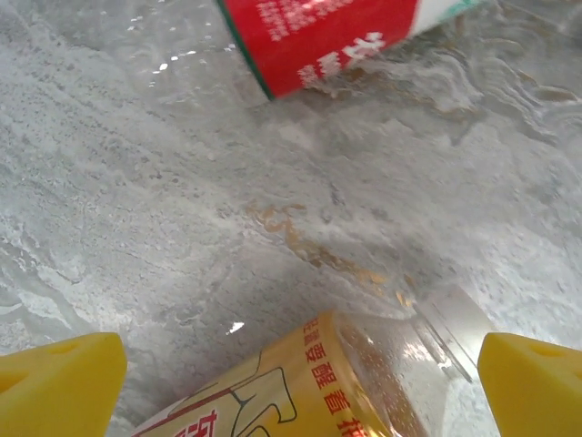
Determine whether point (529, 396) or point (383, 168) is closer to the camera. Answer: point (529, 396)
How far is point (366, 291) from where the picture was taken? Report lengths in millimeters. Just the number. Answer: 165
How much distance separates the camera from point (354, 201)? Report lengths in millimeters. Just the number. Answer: 160
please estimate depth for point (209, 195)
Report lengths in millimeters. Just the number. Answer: 167
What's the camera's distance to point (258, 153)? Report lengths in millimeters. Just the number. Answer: 162
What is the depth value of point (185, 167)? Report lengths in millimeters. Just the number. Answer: 167
